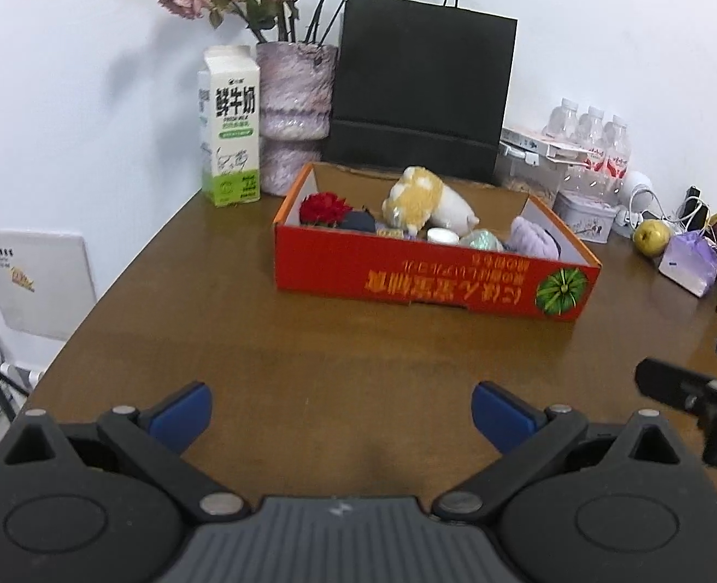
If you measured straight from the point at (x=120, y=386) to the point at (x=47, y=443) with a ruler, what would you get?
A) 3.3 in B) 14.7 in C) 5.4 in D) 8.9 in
D

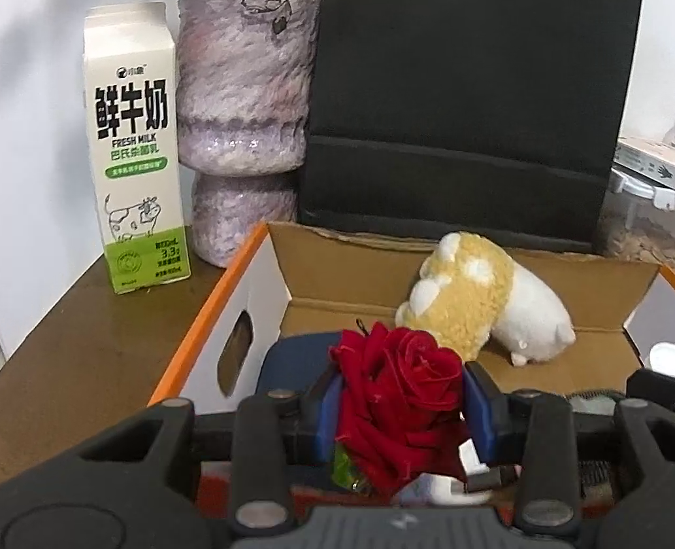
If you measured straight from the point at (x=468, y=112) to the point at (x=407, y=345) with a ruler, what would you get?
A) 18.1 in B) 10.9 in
B

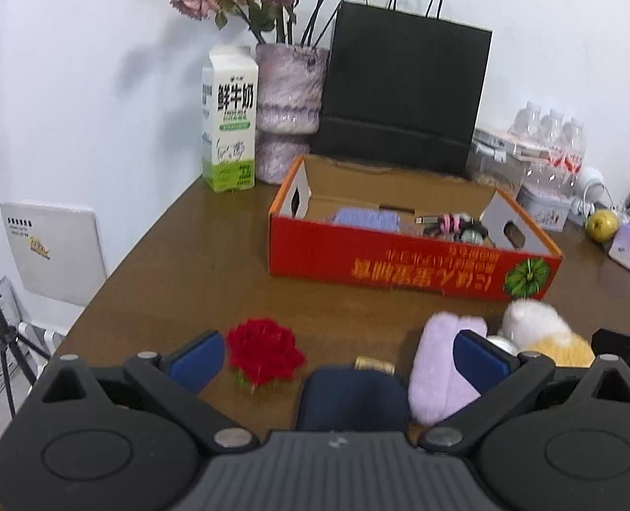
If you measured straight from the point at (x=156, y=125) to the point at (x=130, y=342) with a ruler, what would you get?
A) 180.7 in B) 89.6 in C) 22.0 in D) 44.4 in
C

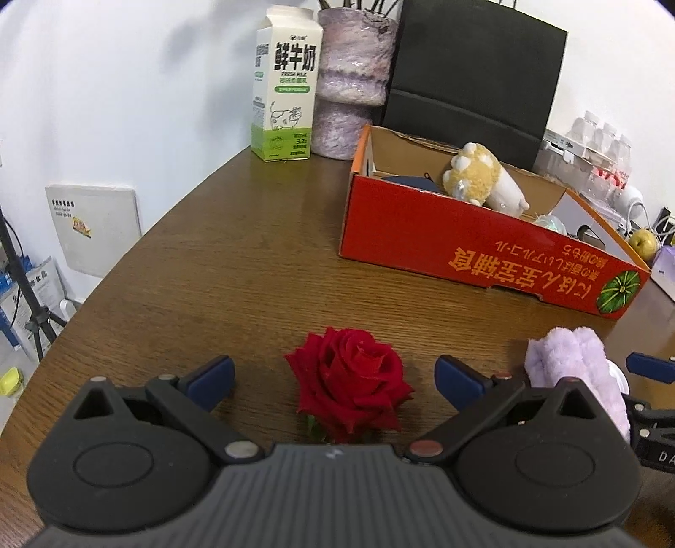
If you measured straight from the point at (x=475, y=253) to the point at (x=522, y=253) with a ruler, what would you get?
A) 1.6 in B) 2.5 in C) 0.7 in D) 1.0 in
A

